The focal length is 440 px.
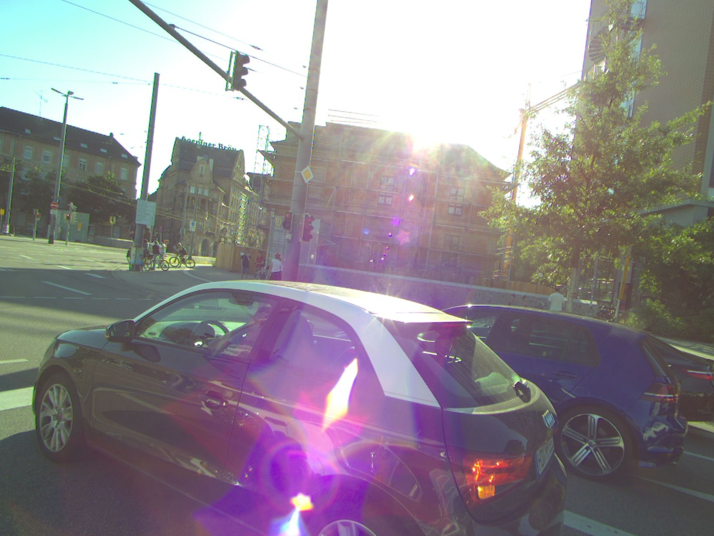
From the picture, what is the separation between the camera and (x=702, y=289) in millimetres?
23797

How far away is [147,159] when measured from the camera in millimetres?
24546

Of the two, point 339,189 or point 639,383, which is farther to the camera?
point 339,189

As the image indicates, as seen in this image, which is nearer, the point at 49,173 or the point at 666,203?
the point at 666,203

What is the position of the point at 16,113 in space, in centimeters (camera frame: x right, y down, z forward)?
(-5799, -2531, 7848)

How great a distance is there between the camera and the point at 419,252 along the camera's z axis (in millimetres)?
37907

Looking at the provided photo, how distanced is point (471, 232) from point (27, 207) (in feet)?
233

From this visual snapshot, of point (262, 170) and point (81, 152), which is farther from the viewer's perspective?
point (81, 152)

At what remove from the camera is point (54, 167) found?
7912cm

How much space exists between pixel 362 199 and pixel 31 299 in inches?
1129

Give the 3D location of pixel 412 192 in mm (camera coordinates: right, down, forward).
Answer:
(4774, -6136, 37385)

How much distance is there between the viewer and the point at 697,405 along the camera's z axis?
5.64m

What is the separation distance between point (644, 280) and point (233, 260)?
98.1ft

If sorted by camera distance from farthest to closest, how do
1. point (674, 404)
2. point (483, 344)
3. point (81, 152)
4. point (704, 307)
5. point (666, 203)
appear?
point (81, 152) → point (704, 307) → point (666, 203) → point (674, 404) → point (483, 344)

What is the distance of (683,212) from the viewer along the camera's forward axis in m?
26.3

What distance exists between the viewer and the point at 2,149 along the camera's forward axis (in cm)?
7428

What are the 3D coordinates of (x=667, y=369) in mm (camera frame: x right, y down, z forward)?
(2901, 910, 3968)

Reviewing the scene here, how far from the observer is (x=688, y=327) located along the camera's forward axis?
21.3 meters

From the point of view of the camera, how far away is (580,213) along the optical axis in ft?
29.1

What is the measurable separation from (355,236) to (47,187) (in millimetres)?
61821

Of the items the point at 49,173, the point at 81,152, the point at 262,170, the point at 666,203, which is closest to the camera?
the point at 666,203

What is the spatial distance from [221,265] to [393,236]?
14586 millimetres

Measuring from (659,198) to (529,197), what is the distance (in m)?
2.46
